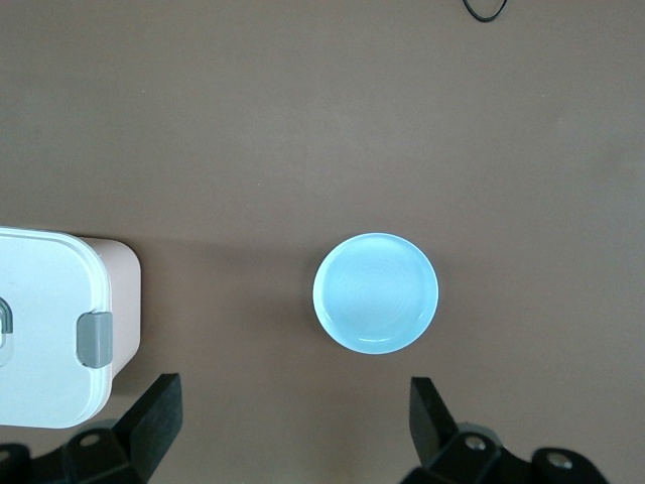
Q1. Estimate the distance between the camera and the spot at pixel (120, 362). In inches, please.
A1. 20.5

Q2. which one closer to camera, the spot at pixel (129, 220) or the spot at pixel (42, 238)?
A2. spot at pixel (42, 238)

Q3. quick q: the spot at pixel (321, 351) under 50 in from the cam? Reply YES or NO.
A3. YES

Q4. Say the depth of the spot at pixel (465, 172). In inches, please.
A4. 22.3

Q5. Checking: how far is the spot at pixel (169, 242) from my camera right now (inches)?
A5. 23.3

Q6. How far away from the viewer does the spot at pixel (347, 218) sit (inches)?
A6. 22.9

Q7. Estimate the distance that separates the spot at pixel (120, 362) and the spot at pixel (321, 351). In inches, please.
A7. 11.2

